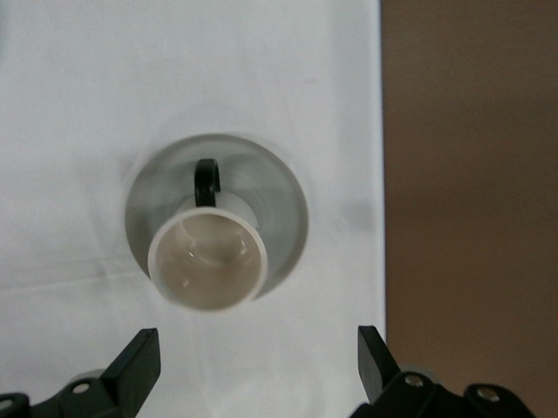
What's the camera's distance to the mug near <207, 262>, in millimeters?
Depth: 348 millimetres.
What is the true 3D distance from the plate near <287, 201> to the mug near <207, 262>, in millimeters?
103 millimetres or so.
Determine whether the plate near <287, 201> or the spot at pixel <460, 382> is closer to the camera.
It's the plate near <287, 201>.
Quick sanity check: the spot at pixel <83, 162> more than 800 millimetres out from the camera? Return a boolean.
false
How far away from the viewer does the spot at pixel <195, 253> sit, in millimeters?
Approximately 346 millimetres.
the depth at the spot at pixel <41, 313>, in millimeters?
Roughly 358 millimetres from the viewpoint.
